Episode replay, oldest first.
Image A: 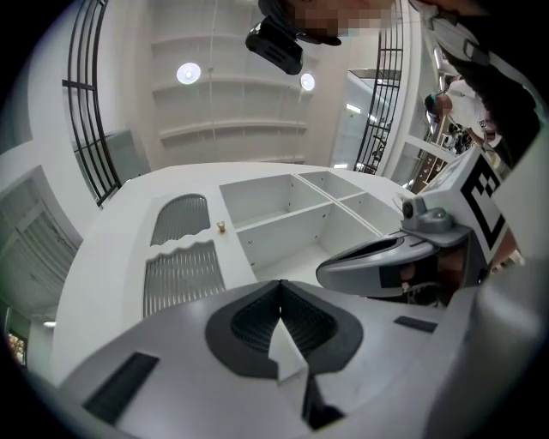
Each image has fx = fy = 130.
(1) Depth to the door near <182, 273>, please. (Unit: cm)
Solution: Estimated at 22 centimetres.
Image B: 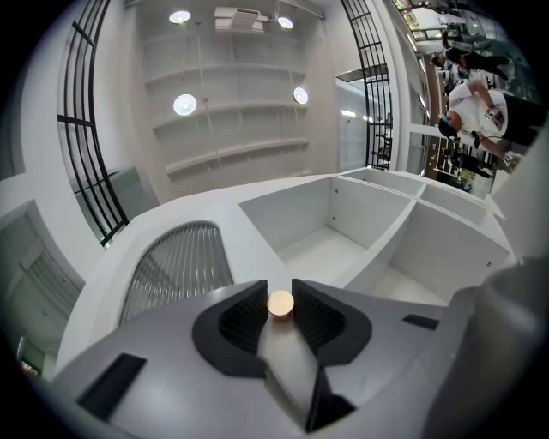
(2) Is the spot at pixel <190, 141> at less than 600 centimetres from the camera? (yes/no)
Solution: Yes
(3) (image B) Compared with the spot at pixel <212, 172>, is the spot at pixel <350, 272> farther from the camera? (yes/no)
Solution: No
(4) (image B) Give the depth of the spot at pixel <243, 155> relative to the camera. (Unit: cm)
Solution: 401 centimetres.
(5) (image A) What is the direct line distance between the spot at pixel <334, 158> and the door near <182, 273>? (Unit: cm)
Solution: Approximately 613 centimetres.
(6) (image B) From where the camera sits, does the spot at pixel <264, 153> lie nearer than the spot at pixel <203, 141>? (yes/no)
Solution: No
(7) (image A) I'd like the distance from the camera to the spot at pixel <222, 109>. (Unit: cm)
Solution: 308 centimetres or so.
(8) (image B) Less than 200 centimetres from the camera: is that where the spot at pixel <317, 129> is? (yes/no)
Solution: No
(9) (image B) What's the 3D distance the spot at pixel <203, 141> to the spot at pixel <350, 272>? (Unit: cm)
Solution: Somewhere around 455 centimetres.
